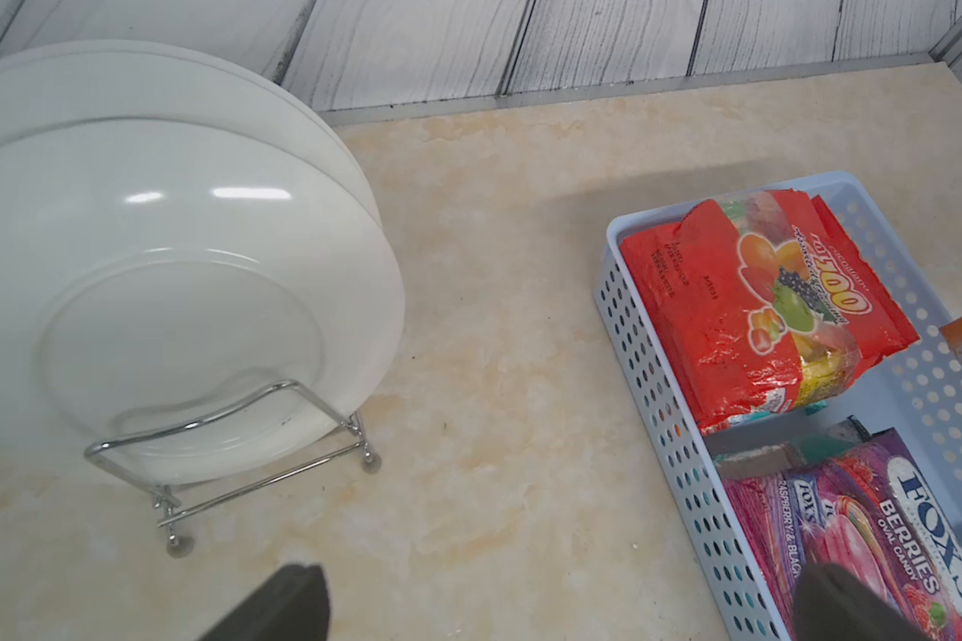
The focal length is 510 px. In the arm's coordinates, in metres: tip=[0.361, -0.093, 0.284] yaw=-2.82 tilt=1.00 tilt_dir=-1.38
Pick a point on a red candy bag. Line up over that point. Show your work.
Red candy bag: at (774, 314)
Spot straight below the gripper: (465, 595)
Gap right in the image: about 0.178 m
Gap up in the image: about 0.144 m
Image right, in the arm's axes = (cos(yaw), sin(yaw)) = (cos(-2.82), sin(-2.82)) = (-0.949, -0.316)
Image up, in the arm's axes = (-sin(yaw), cos(yaw)) = (0.316, -0.949)
Move = gap right * image right + gap up * image up = 0.178 * (-0.949, -0.316) + 0.144 * (0.316, -0.949) = (-0.123, -0.193) m
Target = tip + move = (0.361, -0.093) + (-0.123, -0.193) = (0.238, -0.286) m
Distance to move = sqrt((-0.123)^2 + (-0.193)^2) = 0.229 m
Lined up before the move (within 0.02 m)? 0.229 >= 0.02, so no
